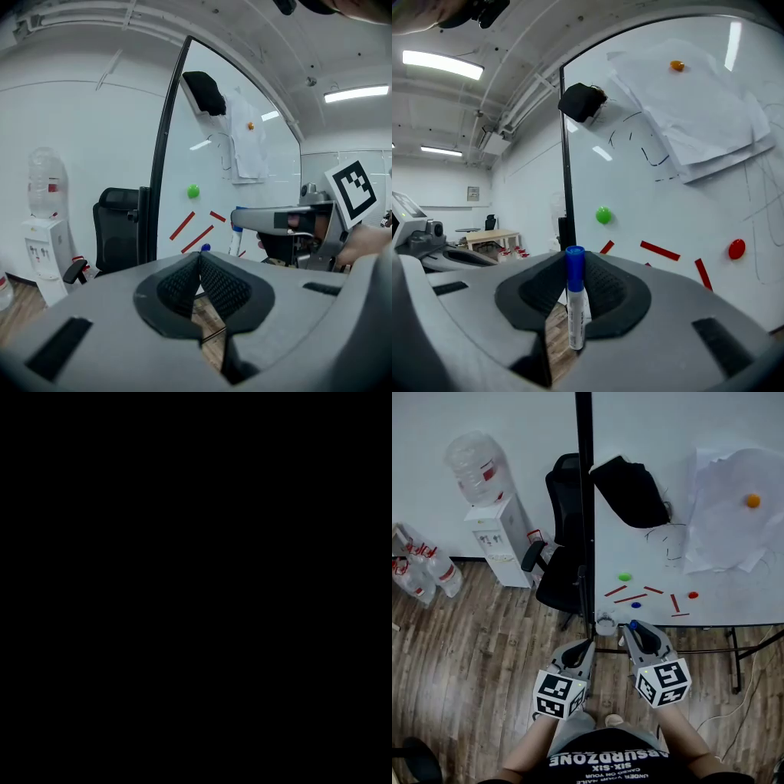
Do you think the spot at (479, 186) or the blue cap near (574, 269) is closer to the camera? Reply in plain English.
Between the blue cap near (574, 269) and the spot at (479, 186), the nearer to the camera turns out to be the blue cap near (574, 269).

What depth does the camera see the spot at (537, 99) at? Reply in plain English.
The camera sees the spot at (537, 99) at a depth of 1.31 m.

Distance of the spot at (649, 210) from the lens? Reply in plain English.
The photo places the spot at (649, 210) at a depth of 0.17 m.

